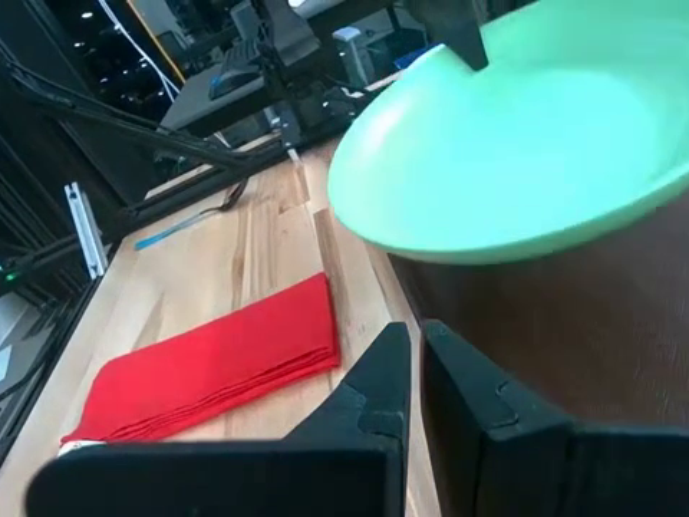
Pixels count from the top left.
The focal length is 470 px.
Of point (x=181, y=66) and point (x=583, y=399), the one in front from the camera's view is point (x=583, y=399).
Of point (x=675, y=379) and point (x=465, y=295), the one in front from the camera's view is point (x=675, y=379).
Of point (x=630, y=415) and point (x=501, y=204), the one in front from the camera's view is point (x=630, y=415).
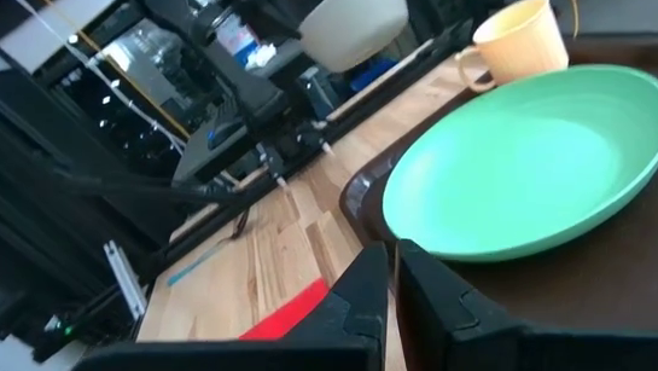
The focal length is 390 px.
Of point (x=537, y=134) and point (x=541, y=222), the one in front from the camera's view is point (x=541, y=222).
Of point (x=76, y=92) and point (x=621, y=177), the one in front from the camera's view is point (x=621, y=177).
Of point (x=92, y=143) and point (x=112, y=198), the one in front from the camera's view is point (x=112, y=198).
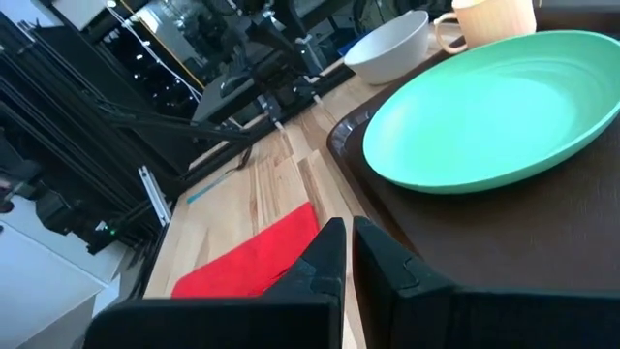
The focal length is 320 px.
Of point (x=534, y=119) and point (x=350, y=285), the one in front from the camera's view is point (x=350, y=285).
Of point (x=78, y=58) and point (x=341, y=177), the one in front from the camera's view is point (x=341, y=177).
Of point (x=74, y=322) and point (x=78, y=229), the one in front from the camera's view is point (x=78, y=229).
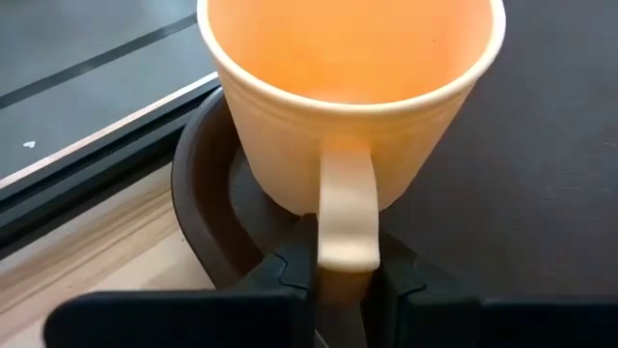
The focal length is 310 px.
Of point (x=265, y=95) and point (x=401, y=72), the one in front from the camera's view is point (x=265, y=95).
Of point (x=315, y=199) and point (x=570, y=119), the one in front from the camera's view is point (x=315, y=199).
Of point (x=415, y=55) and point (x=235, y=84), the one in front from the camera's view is point (x=235, y=84).
